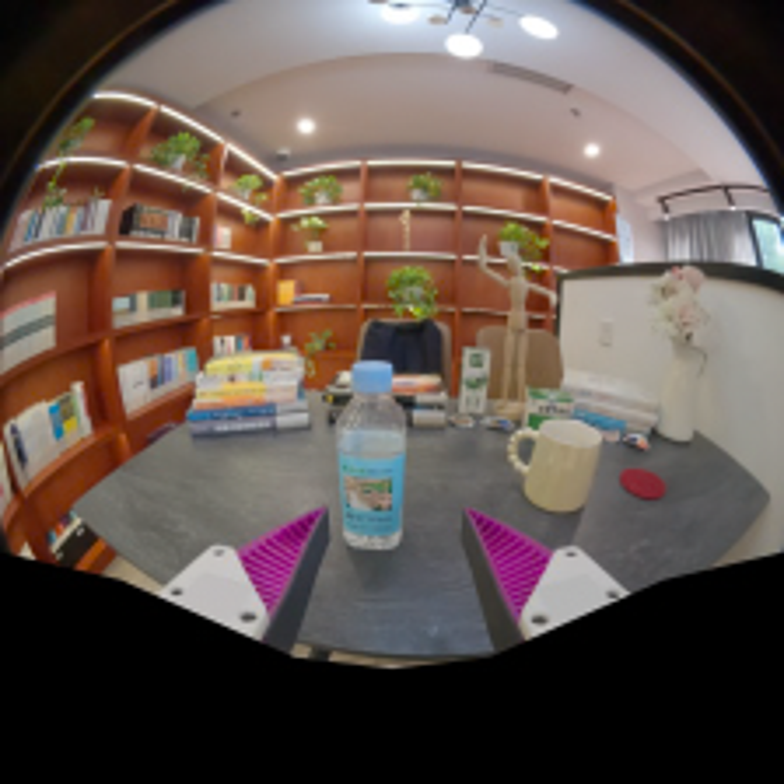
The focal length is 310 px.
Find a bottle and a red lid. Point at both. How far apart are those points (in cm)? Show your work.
Bottle: pixel (372, 432), depth ~ 22.2 cm
Red lid: pixel (642, 484), depth ~ 30.9 cm
Gap across the image ~ 38.6 cm
Depth gap = 30.9 - 22.2 = 8.7 cm
Total distance = sqrt(gap across the image**2 + depth gap**2) = sqrt(38.6**2 + 8.7**2) = 39.6 cm
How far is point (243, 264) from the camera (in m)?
2.324
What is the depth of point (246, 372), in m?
0.545
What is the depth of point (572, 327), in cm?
121.7
